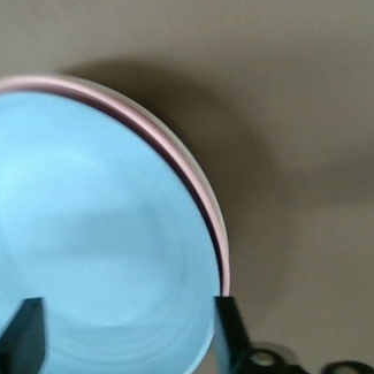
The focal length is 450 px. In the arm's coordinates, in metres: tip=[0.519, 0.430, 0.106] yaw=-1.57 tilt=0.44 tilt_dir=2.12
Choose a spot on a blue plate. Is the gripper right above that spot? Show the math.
Blue plate: at (63, 245)
Going straight down, the gripper lands at: (188, 227)
Offset right in the picture ≈ -0.080 m
Offset up in the picture ≈ -0.029 m
Picture right, in the arm's axes = (cos(yaw), sin(yaw)) = (cos(-1.57), sin(-1.57)) = (0.001, -1.000)
Picture up, in the arm's axes = (-sin(yaw), cos(yaw)) = (1.000, 0.001)
Move = offset right · picture right + offset up · picture up = -0.080 · (0.001, -1.000) + (-0.029) · (1.000, 0.001) = (-0.029, 0.080) m
New position = tip + move = (0.519, 0.430) + (-0.029, 0.080) = (0.490, 0.510) m
Distance to move = √((-0.029)² + 0.080²) = 0.085 m
Lined up (within 0.02 m)? 0.085 ≥ 0.02, so no
